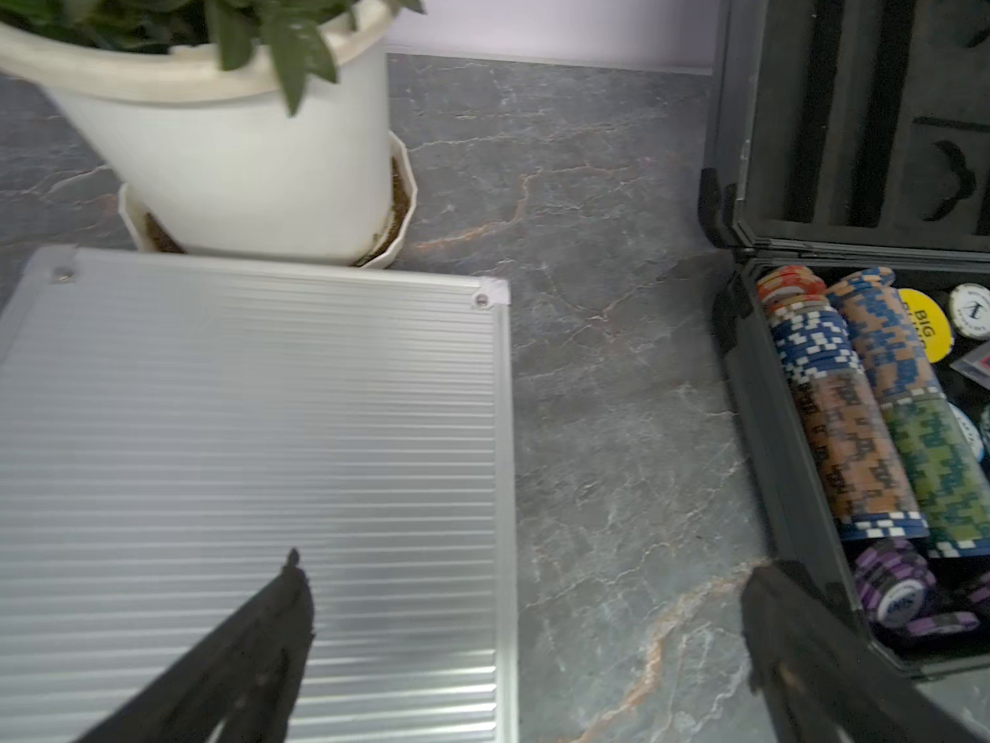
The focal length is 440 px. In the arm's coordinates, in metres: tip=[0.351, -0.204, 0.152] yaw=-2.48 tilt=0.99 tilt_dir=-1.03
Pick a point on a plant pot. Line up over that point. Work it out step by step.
Plant pot: at (226, 158)
Spot straight below the gripper: (478, 600)
Offset right in the image ≈ -0.113 m
Offset up in the image ≈ 0.143 m
Image right, in the arm's axes = (cos(yaw), sin(yaw)) = (cos(-2.48), sin(-2.48)) = (-0.789, -0.614)
Image up, in the arm's axes = (-sin(yaw), cos(yaw)) = (0.614, -0.789)
Move = offset right * image right + offset up * image up = -0.113 * (-0.789, -0.614) + 0.143 * (0.614, -0.789) = (0.177, -0.043) m
Goal = tip + move = (0.351, -0.204) + (0.177, -0.043) = (0.528, -0.247) m
Length of the move = sqrt(0.177^2 + (-0.043)^2) = 0.182 m
Already lined up (within 0.02 m)? 0.182 >= 0.02, so no
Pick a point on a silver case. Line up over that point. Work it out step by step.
Silver case: at (226, 436)
Spot straight below the gripper: (478, 600)
Offset right in the image ≈ -0.101 m
Offset up in the image ≈ 0.052 m
Image right, in the arm's axes = (cos(yaw), sin(yaw)) = (cos(-2.48), sin(-2.48)) = (-0.789, -0.614)
Image up, in the arm's axes = (-sin(yaw), cos(yaw)) = (0.614, -0.789)
Move = offset right * image right + offset up * image up = -0.101 * (-0.789, -0.614) + 0.052 * (0.614, -0.789) = (0.112, 0.021) m
Goal = tip + move = (0.351, -0.204) + (0.112, 0.021) = (0.463, -0.183) m
Length of the move = sqrt(0.112^2 + 0.021^2) = 0.114 m
Already lined up (within 0.02 m)? 0.114 >= 0.02, so no
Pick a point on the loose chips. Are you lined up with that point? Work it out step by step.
Loose chips: at (895, 584)
Spot straight below the gripper: (478, 600)
Offset right in the image ≈ 0.200 m
Offset up in the image ≈ 0.006 m
Image right, in the arm's axes = (cos(yaw), sin(yaw)) = (cos(-2.48), sin(-2.48)) = (-0.789, -0.614)
Image up, in the arm's axes = (-sin(yaw), cos(yaw)) = (0.614, -0.789)
Move = offset right * image right + offset up * image up = 0.200 * (-0.789, -0.614) + 0.006 * (0.614, -0.789) = (-0.154, -0.128) m
Goal = tip + move = (0.351, -0.204) + (-0.154, -0.128) = (0.197, -0.332) m
Length of the move = sqrt((-0.154)^2 + (-0.128)^2) = 0.200 m
Lined up (within 0.02 m)? 0.200 >= 0.02, so no
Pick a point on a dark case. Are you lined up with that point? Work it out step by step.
Dark case: at (902, 165)
Spot straight below the gripper: (478, 600)
Offset right in the image ≈ 0.270 m
Offset up in the image ≈ 0.239 m
Image right, in the arm's axes = (cos(yaw), sin(yaw)) = (cos(-2.48), sin(-2.48)) = (-0.789, -0.614)
Image up, in the arm's axes = (-sin(yaw), cos(yaw)) = (0.614, -0.789)
Move = offset right * image right + offset up * image up = 0.270 * (-0.789, -0.614) + 0.239 * (0.614, -0.789) = (-0.066, -0.354) m
Goal = tip + move = (0.351, -0.204) + (-0.066, -0.354) = (0.285, -0.558) m
Length of the move = sqrt((-0.066)^2 + (-0.354)^2) = 0.360 m
Lined up (within 0.02 m)? 0.360 >= 0.02, so no
